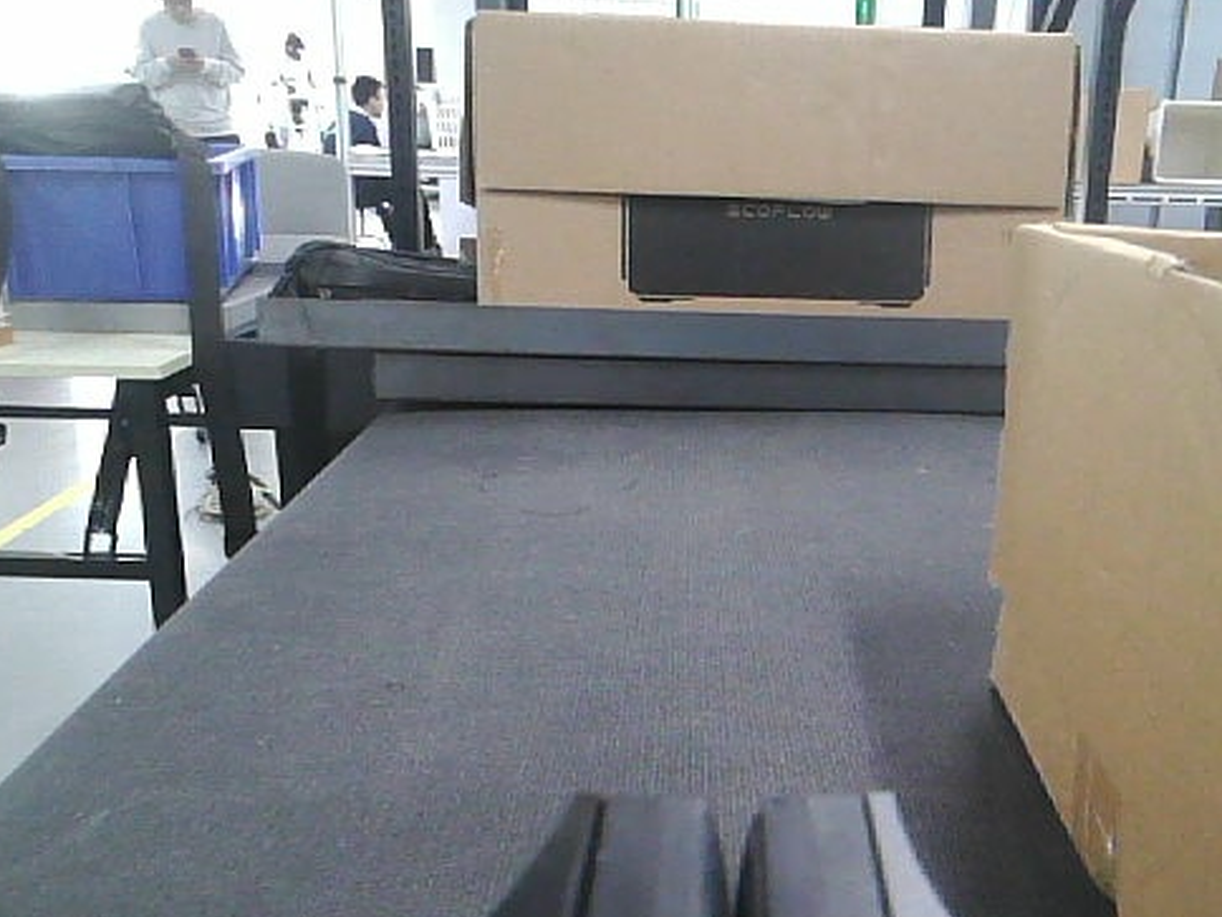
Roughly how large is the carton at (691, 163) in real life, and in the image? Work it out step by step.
Real size: about 48.8 cm
Edges: (474, 157), (1067, 175)
Apparent size = sqrt((1067 - 474)^2 + (175 - 157)^2) = 593 px
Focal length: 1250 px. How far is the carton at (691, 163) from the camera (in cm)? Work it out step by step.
Distance from the camera = focal length * real size / apparent size = 1250 * 48.8 / 593 = 102.9 cm
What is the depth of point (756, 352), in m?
1.039
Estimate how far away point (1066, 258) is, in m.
0.420
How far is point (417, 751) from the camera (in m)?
0.487
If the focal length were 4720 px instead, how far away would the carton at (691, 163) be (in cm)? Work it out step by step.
Distance from the camera = focal length * real size / apparent size = 4720 * 48.8 / 593 = 388.4 cm
